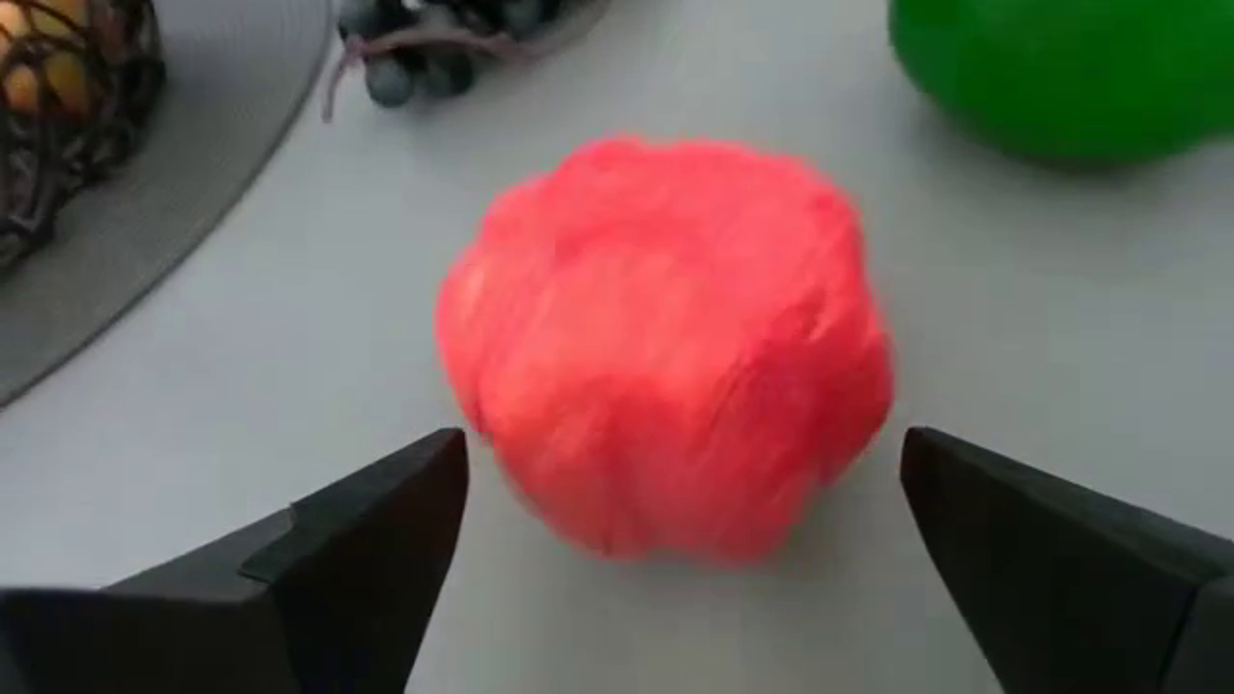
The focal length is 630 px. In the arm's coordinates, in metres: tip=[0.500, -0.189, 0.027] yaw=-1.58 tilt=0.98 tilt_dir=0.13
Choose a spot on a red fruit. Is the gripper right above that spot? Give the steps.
Red fruit: pixel (666, 347)
Going straight down, the gripper lands at: (679, 461)
Offset right in the image: about 0.003 m
Offset up in the image: about -0.001 m
Image right, in the arm's axes = (cos(yaw), sin(yaw)) = (cos(-1.58), sin(-1.58)) = (-0.009, -1.000)
Image up, in the arm's axes = (-sin(yaw), cos(yaw)) = (1.000, -0.009)
Move = offset right * image right + offset up * image up = 0.003 * (-0.009, -1.000) + (-0.001) * (1.000, -0.009) = (-0.001, -0.003) m
Goal = tip + move = (0.500, -0.189) + (-0.001, -0.003) = (0.499, -0.192) m
Distance to move = sqrt((-0.001)^2 + (-0.003)^2) = 0.003 m
Lined up (within 0.02 m)? 0.003 < 0.02, so yes
